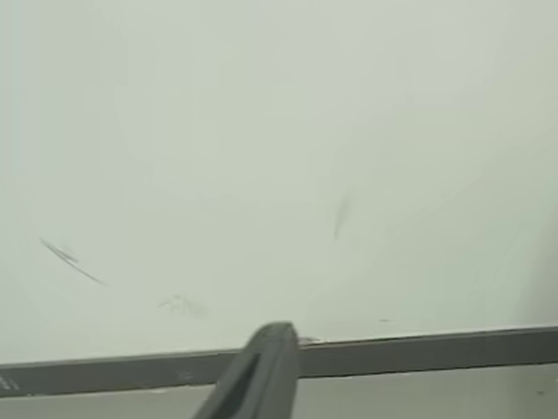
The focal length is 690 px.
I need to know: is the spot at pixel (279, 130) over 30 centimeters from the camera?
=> Yes.
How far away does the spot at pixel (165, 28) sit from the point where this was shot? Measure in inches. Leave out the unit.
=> 19.5
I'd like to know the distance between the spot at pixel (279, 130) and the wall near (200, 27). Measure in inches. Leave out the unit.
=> 3.4
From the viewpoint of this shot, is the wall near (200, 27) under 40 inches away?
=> Yes.
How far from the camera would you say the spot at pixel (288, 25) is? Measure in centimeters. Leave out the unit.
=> 47.3
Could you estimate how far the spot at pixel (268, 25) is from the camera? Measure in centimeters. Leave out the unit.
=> 47.6
